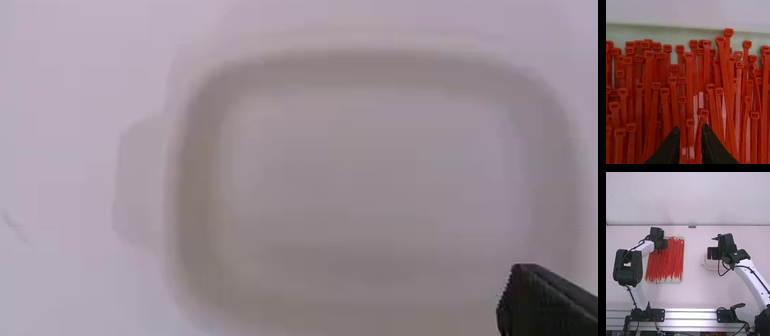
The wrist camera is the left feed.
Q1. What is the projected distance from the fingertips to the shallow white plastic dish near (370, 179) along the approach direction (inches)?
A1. 6.6

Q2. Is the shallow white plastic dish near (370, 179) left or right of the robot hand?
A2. right

